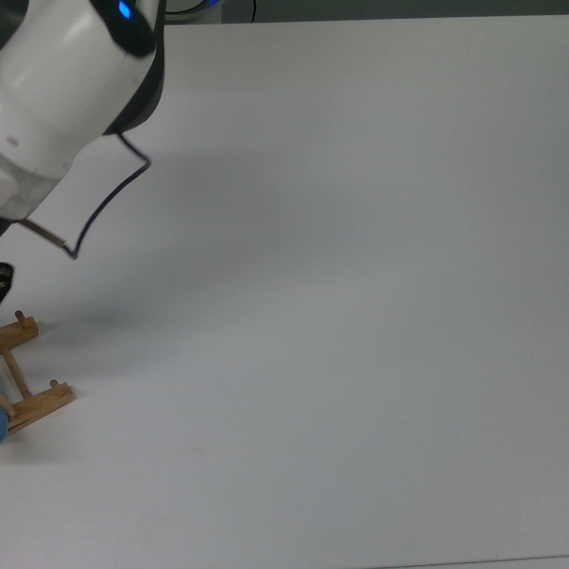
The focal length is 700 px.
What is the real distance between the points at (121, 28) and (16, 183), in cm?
13.6
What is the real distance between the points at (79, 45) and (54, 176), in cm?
10.6
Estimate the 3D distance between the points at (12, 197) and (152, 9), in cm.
22.8
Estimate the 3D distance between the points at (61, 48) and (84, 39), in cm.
1.7
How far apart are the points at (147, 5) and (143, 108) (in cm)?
9.5
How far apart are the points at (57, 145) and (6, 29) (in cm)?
8.8
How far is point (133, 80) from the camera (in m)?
0.502
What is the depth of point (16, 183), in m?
0.516
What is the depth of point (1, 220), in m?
0.554
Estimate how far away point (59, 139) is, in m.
0.509
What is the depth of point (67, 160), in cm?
53.3
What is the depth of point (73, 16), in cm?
46.9
